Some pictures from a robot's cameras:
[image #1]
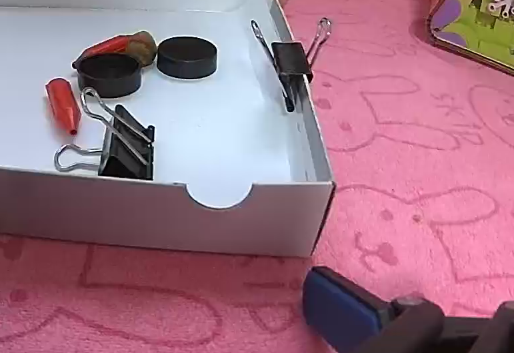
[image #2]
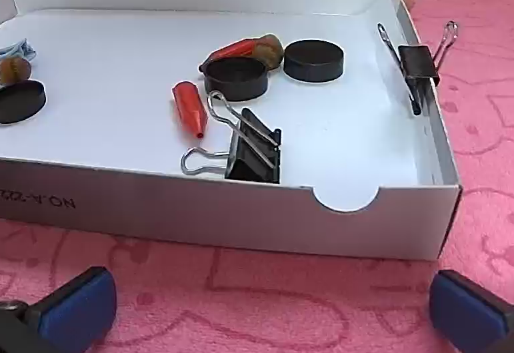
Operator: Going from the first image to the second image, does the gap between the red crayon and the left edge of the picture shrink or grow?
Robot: Grow.
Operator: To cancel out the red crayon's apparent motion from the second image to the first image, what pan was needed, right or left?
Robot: Left.
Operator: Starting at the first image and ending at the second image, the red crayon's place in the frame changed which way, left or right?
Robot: Right.
